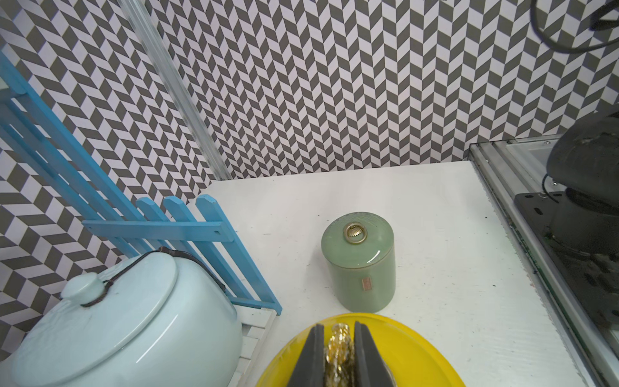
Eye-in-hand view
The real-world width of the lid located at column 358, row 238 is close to 7.5 cm.
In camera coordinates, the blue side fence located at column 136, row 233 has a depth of 23.8 cm.
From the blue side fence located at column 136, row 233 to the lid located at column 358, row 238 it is 24.4 cm.
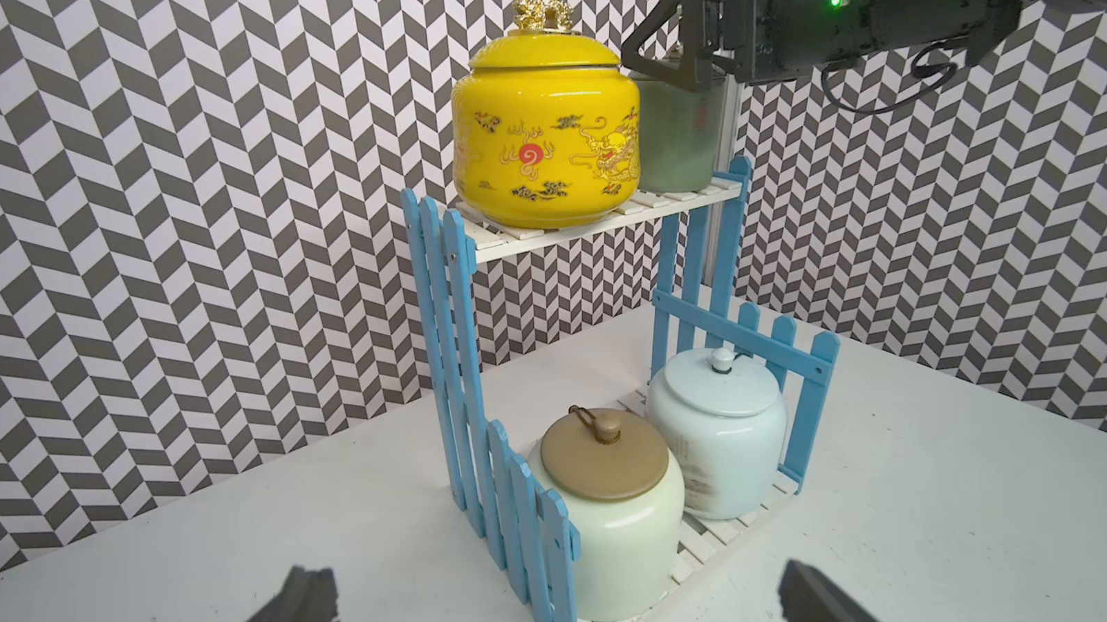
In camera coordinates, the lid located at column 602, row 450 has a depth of 35.8 cm.
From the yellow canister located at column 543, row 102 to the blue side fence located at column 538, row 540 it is 25.5 cm.
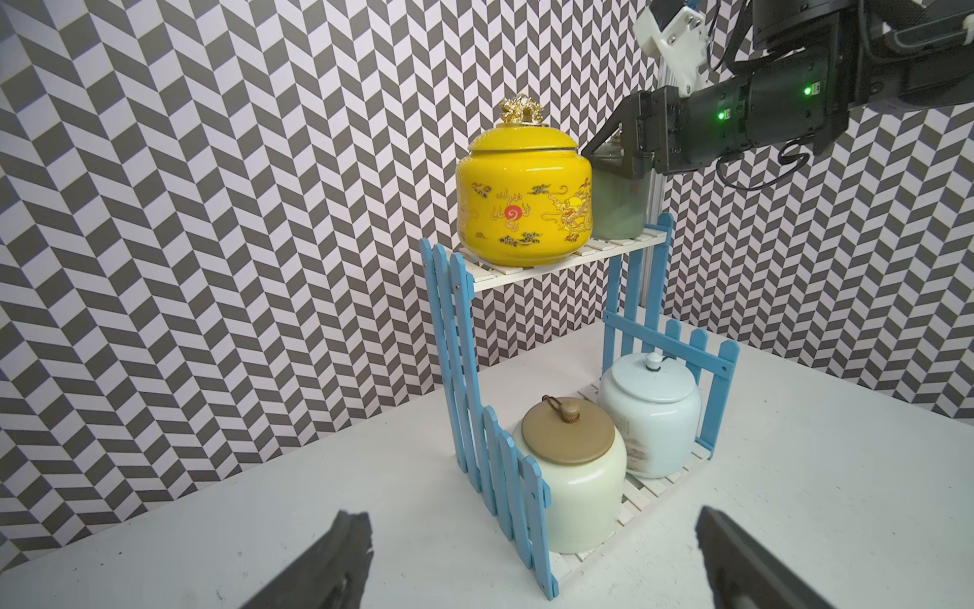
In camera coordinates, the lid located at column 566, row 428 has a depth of 36.0 cm.
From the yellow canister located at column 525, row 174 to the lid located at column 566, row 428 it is 23.7 cm.
